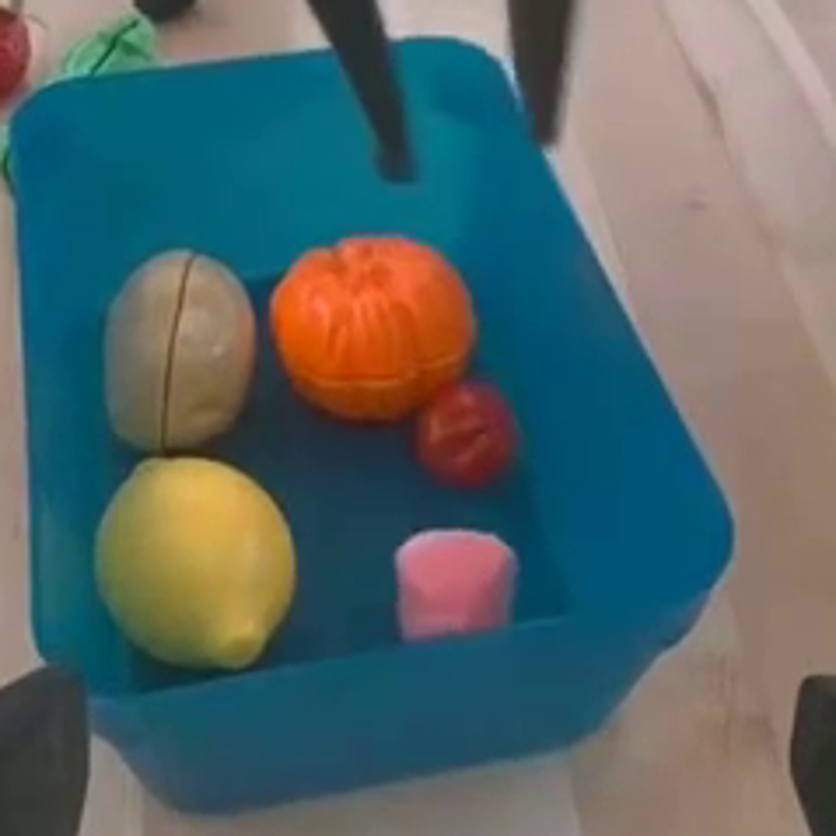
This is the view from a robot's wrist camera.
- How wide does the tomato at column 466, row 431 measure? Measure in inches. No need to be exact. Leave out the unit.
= 1
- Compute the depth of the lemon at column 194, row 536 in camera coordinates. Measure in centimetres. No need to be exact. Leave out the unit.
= 24
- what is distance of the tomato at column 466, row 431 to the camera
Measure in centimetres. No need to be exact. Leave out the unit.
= 29
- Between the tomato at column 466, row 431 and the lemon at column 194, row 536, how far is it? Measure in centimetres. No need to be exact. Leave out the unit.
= 8
